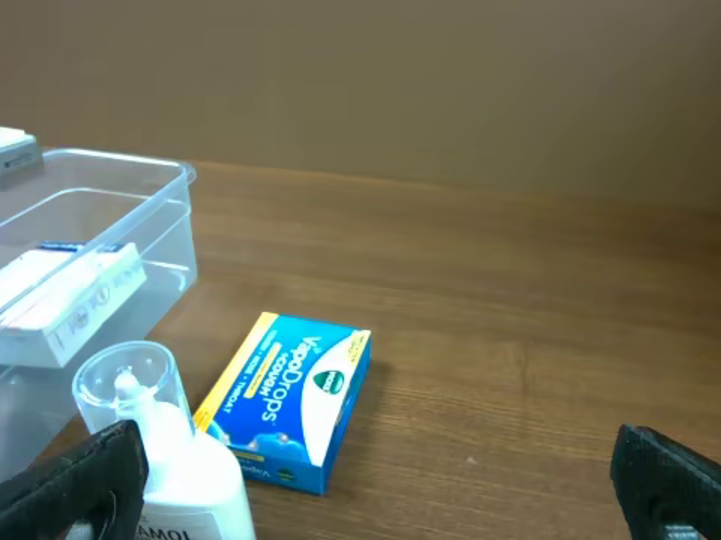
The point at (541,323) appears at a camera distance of sixteen inches.
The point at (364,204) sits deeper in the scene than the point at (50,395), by eleven inches.
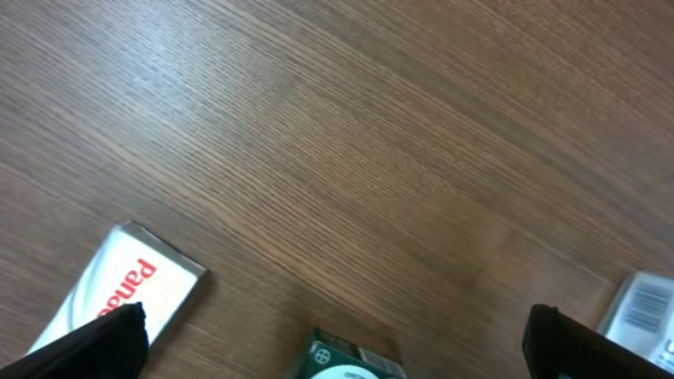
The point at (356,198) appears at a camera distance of nine inches.
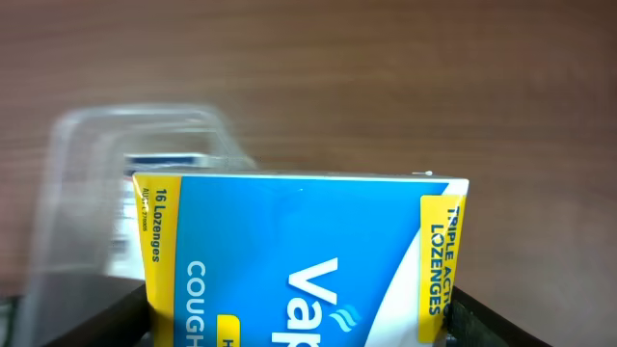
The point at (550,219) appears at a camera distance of ten inches.
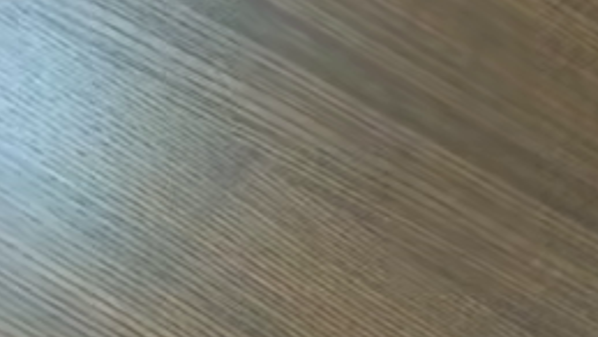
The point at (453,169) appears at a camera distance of ten inches.
